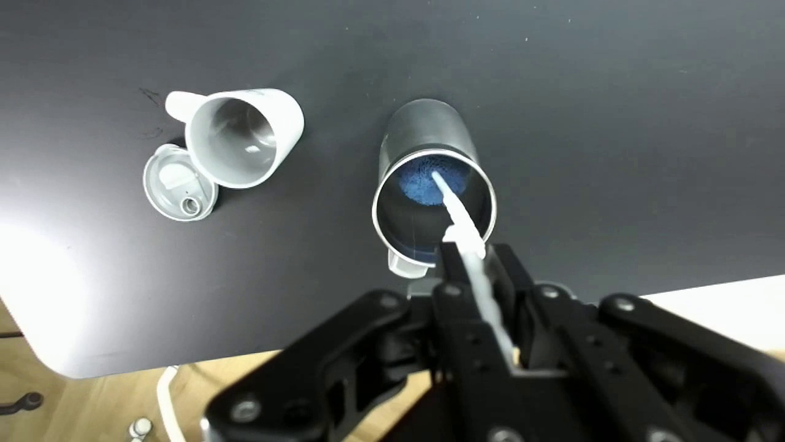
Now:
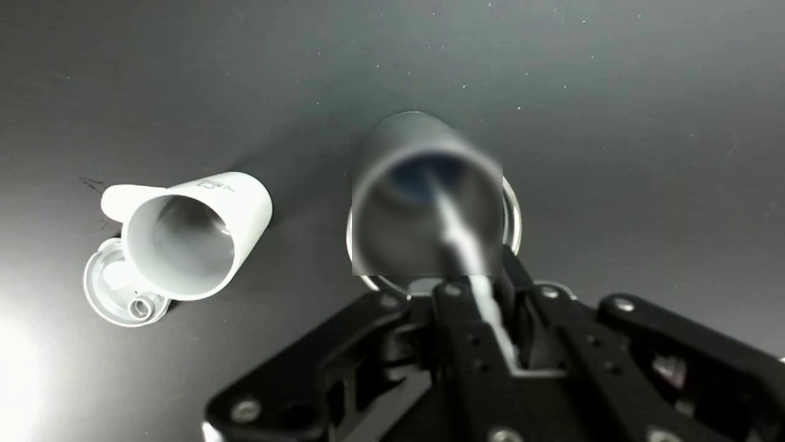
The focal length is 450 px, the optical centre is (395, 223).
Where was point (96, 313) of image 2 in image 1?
[153, 207]
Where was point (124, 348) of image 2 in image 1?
[173, 241]
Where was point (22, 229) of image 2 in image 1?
[91, 132]
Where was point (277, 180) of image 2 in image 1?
[310, 97]
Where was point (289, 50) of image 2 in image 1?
out of view
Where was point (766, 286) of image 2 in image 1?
[739, 215]
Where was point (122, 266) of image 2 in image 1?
[175, 168]
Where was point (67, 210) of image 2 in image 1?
[128, 117]
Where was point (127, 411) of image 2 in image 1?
[176, 296]
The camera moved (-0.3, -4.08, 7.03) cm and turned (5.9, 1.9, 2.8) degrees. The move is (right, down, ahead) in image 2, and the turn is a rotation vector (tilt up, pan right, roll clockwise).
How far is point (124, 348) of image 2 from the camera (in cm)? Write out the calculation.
In image 1: (173, 241)
Lens distortion: small
Corrected for the turn = (173, 241) rotated by (-5.9, -1.9, -2.8) degrees = (154, 300)
Parallax in y = 300 - 348 = -48 px
Pixels from centre = 300 - 223 = 77 px
Depth = (focal length * move down - pixels from centre * move ahead) / parallax = (450 * (-4.08) - 77 * 7.03) / (-48) = (-1836 - 541.31) / (-48) = -2377.31 / (-48) = 49.5 cm
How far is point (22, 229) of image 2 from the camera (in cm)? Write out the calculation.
In image 1: (91, 132)
Lens distortion: small
Corrected for the turn = (91, 132) rotated by (-5.9, -1.9, -2.8) degrees = (70, 193)
Parallax in x = 70 - 22 = 48 px
Pixels from centre = 70 - 395 = -325 px
Depth = (focal length * move right - pixels from centre * move ahead) / parallax = (450 * (-0.3) - (-325) * 7.03) / 48 = (-135 - (-2284.75)) / 48 = 2149.75 / 48 = 44.8 cm
